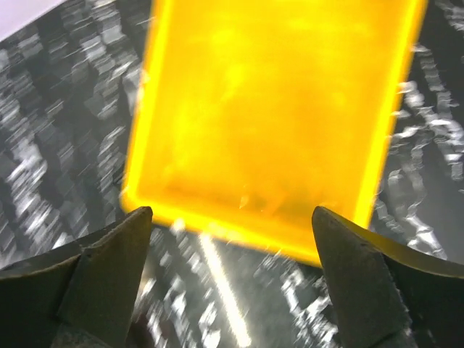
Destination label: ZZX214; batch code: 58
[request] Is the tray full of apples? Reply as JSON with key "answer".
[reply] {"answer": "no"}
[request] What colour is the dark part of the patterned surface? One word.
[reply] black
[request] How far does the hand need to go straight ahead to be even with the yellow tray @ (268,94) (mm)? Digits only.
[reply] 203
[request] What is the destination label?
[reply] ZZX214
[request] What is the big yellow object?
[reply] a shallow tray
